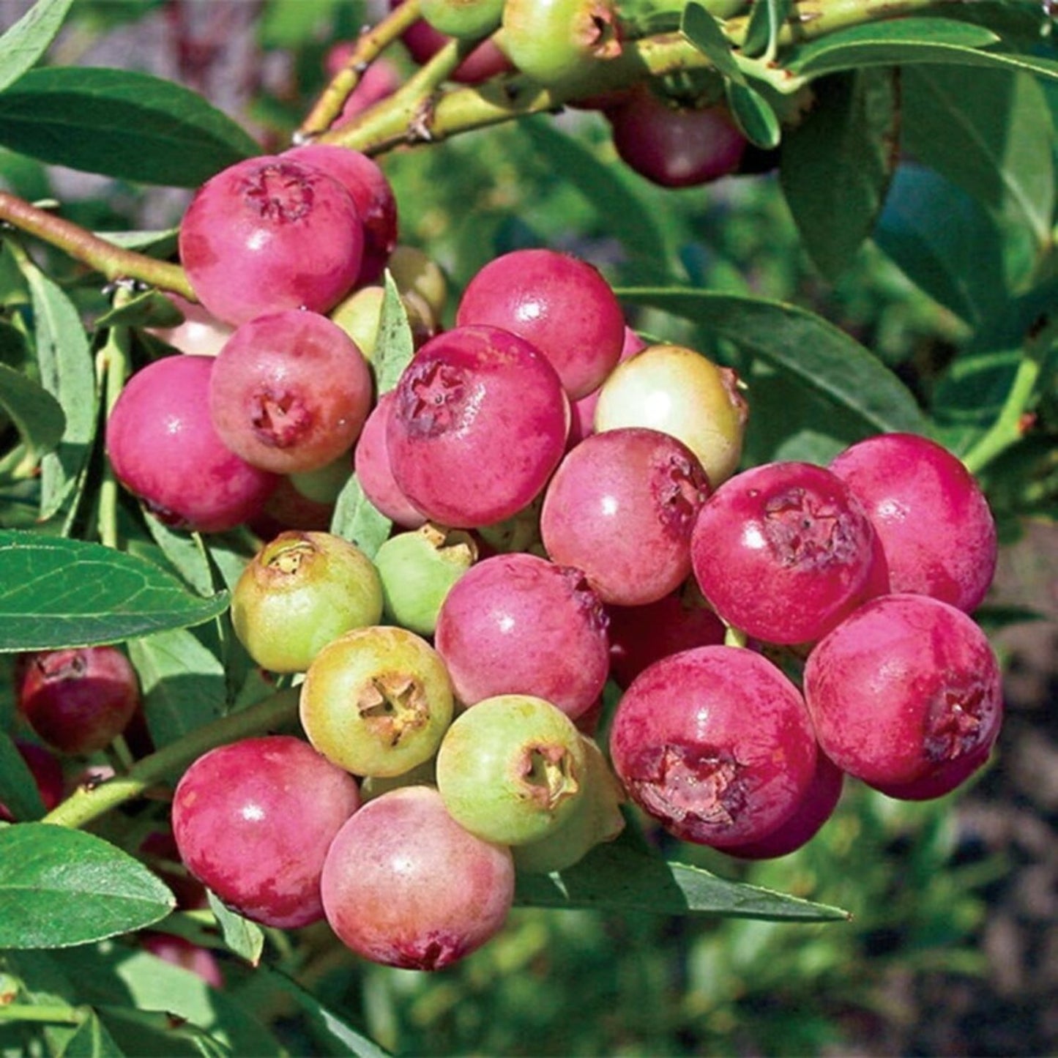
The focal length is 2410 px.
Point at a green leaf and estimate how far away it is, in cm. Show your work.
Pixel: (659, 889)
Endpoints: (520, 877), (850, 915)
Size in pixels = √((850 - 520)² + (915 - 877)²) = 332 px
True size ≈ 2.4 cm
Distance from the camera = focal length · true size / size in pixels = 2410 · 2.4 / 332 = 17.4 cm
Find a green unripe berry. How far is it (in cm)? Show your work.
Pixel: (377, 701)
Endpoints: (304, 734), (446, 670)
Size in pixels = √((446 - 304)² + (734 - 670)²) = 156 px
True size ≈ 1.0 cm
Distance from the camera = focal length · true size / size in pixels = 2410 · 1.0 / 156 = 15.4 cm
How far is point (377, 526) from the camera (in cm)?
17.6
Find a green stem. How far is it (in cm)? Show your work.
Pixel: (173, 758)
Endpoints: (45, 822), (297, 695)
Size in pixels = √((297 - 45)² + (822 - 695)²) = 282 px
True size ≈ 2.0 cm
Distance from the camera = focal length · true size / size in pixels = 2410 · 2.0 / 282 = 17.1 cm
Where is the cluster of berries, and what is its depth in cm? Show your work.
Pixel: (525, 584)
Endpoints: (118, 406), (984, 762)
Size in pixels = √((984 - 118)² + (762 - 406)²) = 936 px
True size ≈ 6.4 cm
Distance from the camera = focal length · true size / size in pixels = 2410 · 6.4 / 936 = 16.5 cm
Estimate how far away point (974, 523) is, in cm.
16.9
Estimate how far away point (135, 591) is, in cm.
15.7
